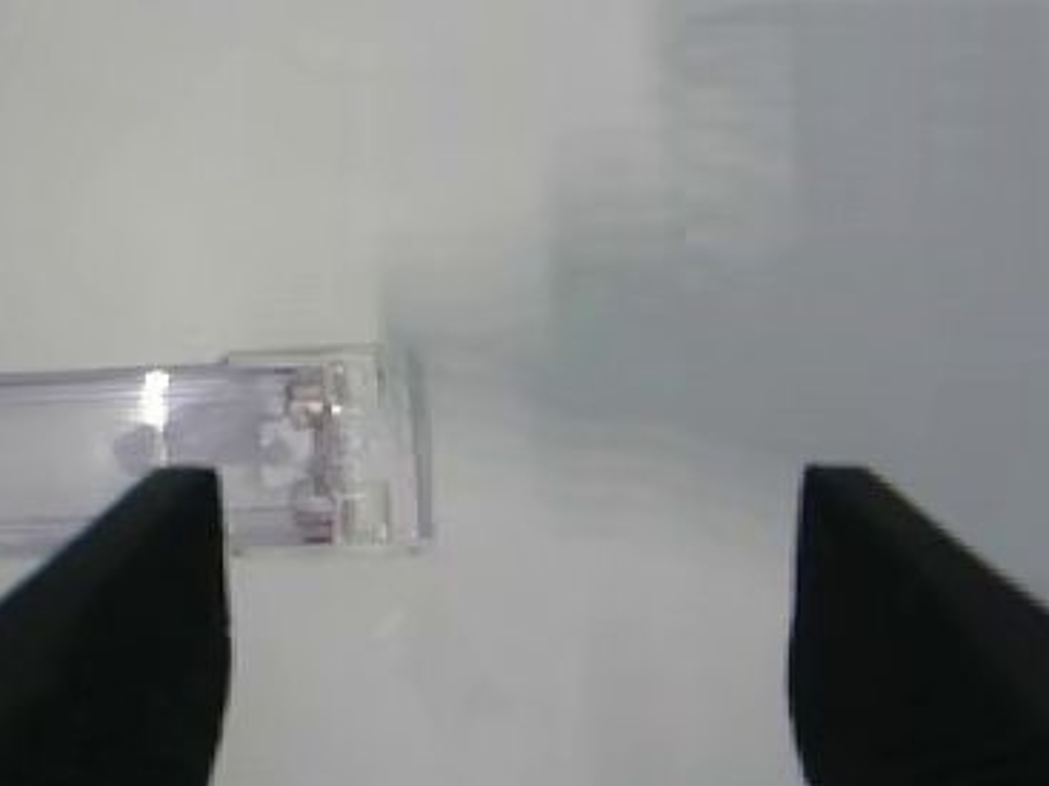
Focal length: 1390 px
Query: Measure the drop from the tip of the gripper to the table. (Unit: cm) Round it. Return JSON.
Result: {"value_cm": 14}
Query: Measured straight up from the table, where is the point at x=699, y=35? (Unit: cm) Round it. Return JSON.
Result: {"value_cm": 0}
